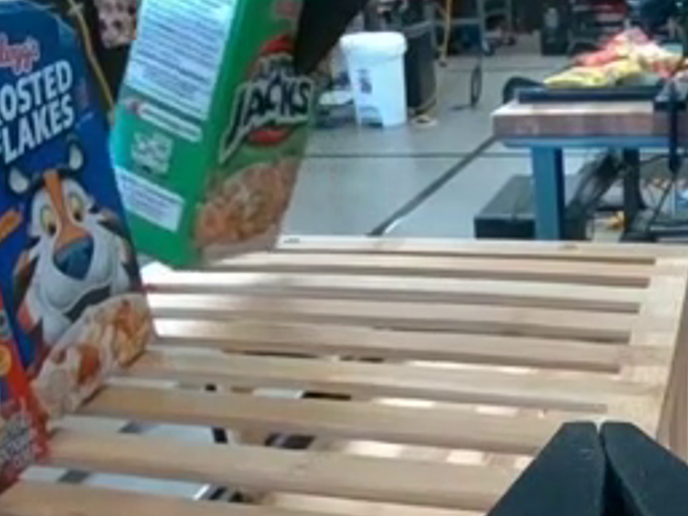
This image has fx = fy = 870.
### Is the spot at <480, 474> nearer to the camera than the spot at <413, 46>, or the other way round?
spot at <480, 474>

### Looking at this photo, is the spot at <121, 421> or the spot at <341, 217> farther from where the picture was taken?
spot at <341, 217>

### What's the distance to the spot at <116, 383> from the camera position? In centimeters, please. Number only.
30.9

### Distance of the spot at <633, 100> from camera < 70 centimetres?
No.

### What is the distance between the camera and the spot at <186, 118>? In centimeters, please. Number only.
33.3

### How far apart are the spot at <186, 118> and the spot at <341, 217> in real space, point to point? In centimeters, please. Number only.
349.4

